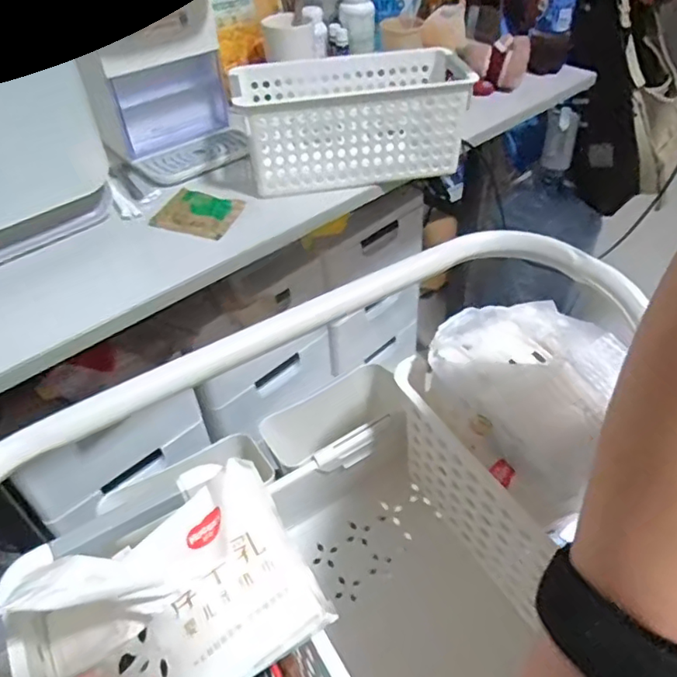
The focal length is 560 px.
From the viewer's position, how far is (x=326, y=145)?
0.649m

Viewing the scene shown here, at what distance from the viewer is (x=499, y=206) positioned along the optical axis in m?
1.358

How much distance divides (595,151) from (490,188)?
249 mm

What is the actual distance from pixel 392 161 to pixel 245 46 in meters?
0.354

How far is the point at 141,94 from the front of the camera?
27.36 inches

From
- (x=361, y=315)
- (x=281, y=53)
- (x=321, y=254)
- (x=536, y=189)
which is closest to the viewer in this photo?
(x=281, y=53)

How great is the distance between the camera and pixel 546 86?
0.938 metres

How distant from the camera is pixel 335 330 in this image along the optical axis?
1125 millimetres

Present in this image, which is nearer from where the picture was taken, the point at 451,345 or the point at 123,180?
the point at 451,345

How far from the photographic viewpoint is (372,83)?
2.337 ft

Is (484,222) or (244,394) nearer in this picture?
(244,394)

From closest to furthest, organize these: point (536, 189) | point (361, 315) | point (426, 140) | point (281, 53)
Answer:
1. point (426, 140)
2. point (281, 53)
3. point (361, 315)
4. point (536, 189)

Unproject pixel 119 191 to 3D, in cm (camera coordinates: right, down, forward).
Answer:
(-26.9, -18.0, 69.2)

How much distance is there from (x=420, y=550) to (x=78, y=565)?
0.792 ft

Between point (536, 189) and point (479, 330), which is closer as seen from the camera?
point (479, 330)

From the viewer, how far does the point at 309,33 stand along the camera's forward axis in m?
0.813

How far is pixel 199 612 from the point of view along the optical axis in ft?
0.854

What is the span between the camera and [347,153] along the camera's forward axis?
0.662 meters

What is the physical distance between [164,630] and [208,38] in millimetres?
691

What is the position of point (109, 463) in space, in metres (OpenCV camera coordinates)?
(-0.355, 0.194, 0.875)

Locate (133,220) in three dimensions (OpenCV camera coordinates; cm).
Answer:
(-24.1, -13.8, 66.3)

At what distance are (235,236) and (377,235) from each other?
422 mm

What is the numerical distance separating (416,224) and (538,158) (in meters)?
0.336
